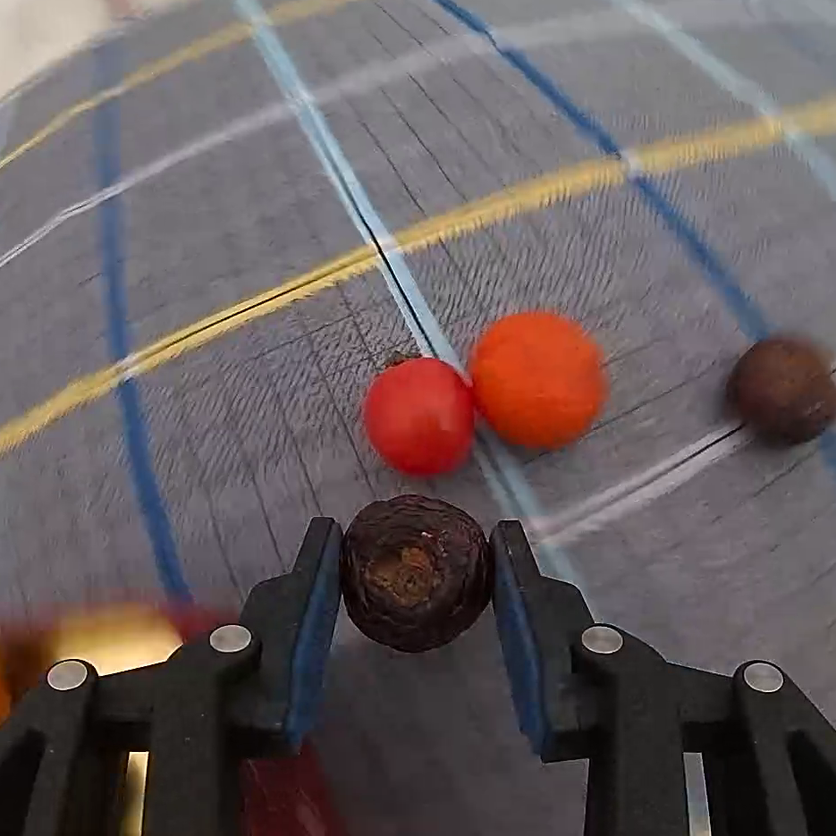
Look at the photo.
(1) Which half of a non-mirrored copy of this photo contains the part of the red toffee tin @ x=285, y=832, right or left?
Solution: left
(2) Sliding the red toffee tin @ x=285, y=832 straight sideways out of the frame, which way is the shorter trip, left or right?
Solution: left
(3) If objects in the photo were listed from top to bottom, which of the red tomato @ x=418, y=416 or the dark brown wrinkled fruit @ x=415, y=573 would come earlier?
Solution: the red tomato
